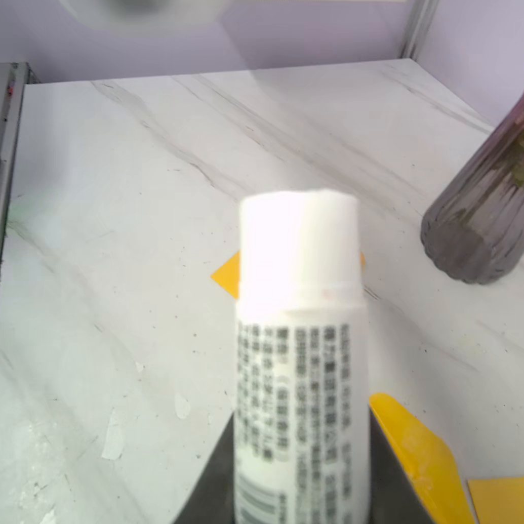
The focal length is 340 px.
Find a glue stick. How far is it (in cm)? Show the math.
Position in the image: (299, 346)
Edges: (236, 360), (365, 360)
Size in pixels = 365 − 236 = 129 px
Physical size ≈ 2.2 cm
Depth = focal length × physical size / size in pixels = 340 × 2.2 / 129 = 5.8 cm
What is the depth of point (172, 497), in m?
0.220
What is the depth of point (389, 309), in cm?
33.4
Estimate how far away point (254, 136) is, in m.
0.487
